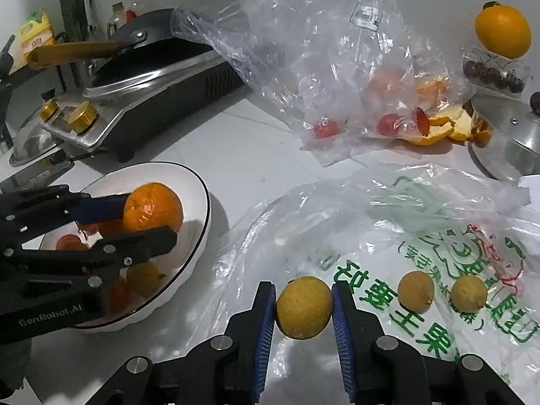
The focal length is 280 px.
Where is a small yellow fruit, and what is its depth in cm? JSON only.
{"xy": [304, 307], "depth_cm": 10.5}
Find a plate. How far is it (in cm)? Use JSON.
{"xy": [196, 236], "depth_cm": 18.8}
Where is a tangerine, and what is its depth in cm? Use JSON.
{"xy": [153, 208], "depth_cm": 16.2}
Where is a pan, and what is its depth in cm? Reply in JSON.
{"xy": [157, 29], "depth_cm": 37.4}
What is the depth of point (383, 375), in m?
0.067
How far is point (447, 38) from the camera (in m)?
0.412
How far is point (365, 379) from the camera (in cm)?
6.6
